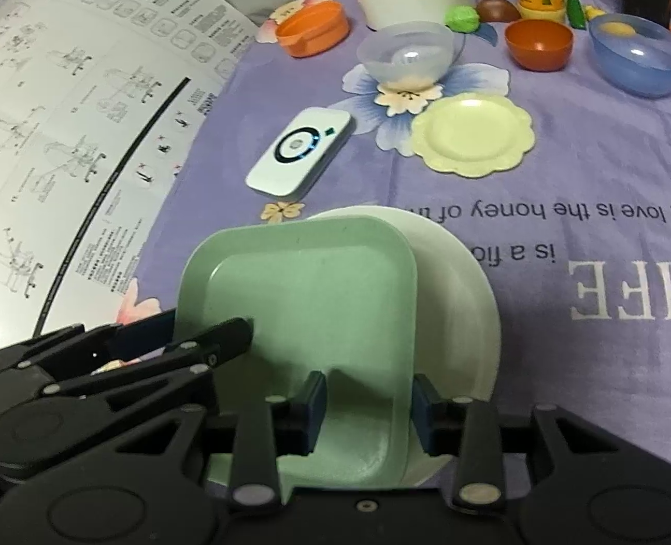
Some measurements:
What depth does the camera see the round white plate @ [460, 300] at? Answer: 0.200 m
Who is nearer to the camera, the scalloped yellow plate @ [473, 134] or the purple flowered cloth @ [610, 238]? Answer: The purple flowered cloth
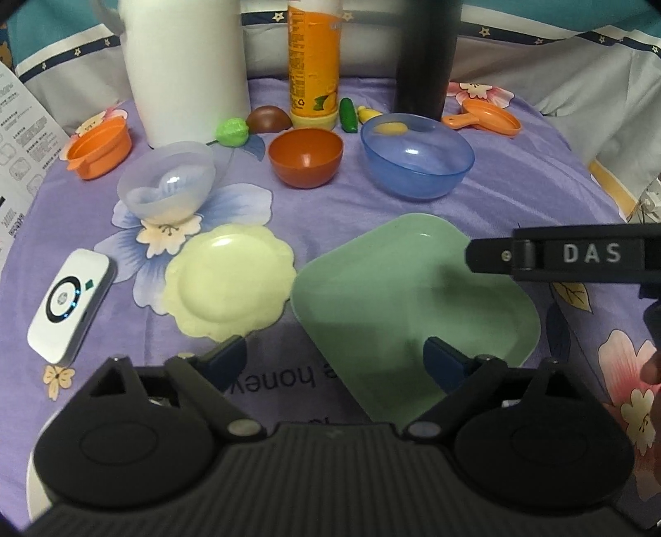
What depth does the camera see the red-brown bowl @ [306, 157] at? Answer: 0.271 m
Who is nearer to the camera, the blue bowl @ [417, 155] or the pale yellow scalloped plate @ [229, 285]? Answer: The pale yellow scalloped plate
